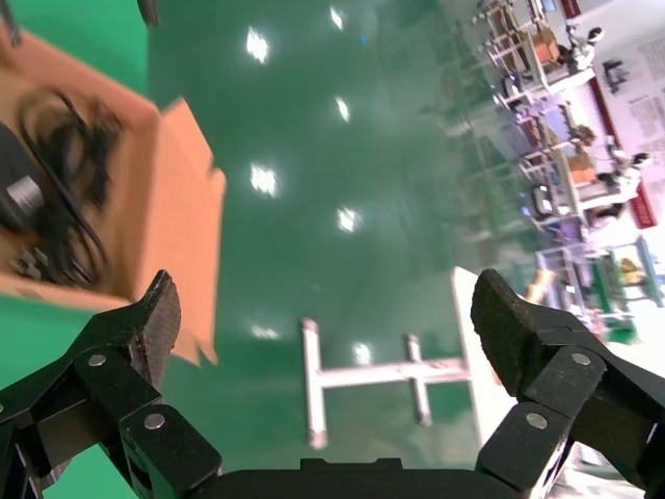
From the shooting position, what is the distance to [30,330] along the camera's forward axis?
1.337 feet

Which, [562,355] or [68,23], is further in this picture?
[68,23]

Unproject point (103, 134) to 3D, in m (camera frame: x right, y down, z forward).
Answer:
(-0.260, -0.130, 0.493)

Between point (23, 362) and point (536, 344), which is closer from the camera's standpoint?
point (536, 344)

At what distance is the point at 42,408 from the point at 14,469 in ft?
0.05

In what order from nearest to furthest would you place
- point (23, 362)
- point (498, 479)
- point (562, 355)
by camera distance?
point (498, 479) → point (562, 355) → point (23, 362)

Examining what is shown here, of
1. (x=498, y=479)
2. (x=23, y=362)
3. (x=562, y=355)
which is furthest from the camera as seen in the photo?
(x=23, y=362)

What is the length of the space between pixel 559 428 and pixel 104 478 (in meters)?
0.52

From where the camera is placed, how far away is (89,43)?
1.740 feet

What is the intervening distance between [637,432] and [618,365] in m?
0.01

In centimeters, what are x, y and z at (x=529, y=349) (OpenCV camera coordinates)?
(4.9, 2.5, 11.8)

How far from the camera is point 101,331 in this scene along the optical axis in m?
0.10

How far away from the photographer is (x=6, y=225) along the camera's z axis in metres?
0.40

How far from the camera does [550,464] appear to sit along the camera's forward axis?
0.07 meters

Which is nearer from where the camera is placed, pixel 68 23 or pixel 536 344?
pixel 536 344

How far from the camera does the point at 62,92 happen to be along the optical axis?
46.3 cm

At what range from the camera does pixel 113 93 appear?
18.79 inches

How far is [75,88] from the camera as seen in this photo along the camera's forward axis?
0.46m

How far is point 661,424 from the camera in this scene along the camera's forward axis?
0.302 ft

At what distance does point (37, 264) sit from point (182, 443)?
1.426 ft

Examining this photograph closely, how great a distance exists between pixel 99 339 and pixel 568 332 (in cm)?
11.4

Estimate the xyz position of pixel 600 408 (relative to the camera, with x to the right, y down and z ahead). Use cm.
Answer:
(5.7, 3.4, 10.1)
